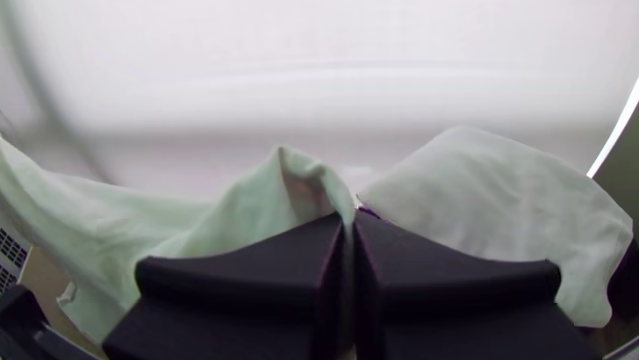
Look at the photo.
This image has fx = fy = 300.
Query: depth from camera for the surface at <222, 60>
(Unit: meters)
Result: about 0.426 meters
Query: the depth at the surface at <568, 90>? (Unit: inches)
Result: about 16.4 inches
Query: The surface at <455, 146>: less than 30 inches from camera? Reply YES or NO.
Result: YES
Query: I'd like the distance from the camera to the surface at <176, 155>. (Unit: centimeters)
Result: about 59.6 centimeters
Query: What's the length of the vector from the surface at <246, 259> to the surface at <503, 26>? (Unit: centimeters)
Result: about 47.6 centimeters
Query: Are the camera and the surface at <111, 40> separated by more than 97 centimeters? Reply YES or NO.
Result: NO
